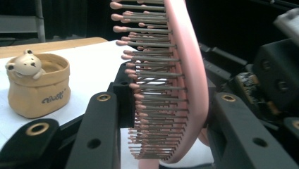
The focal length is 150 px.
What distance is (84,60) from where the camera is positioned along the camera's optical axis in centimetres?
42.8

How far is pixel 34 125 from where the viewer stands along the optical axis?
0.200ft

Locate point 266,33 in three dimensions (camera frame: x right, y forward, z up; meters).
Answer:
(0.701, 0.913, 0.309)

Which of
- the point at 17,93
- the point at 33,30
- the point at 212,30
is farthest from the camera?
the point at 33,30

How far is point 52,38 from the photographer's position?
2002mm

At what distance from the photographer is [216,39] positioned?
1.041 meters

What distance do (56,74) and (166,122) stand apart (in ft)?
0.664

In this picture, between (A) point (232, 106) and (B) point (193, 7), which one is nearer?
(A) point (232, 106)

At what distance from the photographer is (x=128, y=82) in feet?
0.281

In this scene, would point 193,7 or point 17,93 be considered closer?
point 17,93

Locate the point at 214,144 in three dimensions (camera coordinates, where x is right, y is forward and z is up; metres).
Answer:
(0.033, 0.078, -0.031)

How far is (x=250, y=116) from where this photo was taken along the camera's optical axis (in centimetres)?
6.6

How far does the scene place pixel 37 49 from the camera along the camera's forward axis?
1.415 feet

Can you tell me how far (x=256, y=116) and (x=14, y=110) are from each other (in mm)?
304

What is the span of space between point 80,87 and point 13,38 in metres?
1.983

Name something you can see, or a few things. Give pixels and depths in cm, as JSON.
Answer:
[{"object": "little bear", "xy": [27, 63], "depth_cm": 18.6}]

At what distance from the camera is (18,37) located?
1.705 metres

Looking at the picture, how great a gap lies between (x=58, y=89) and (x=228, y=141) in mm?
250
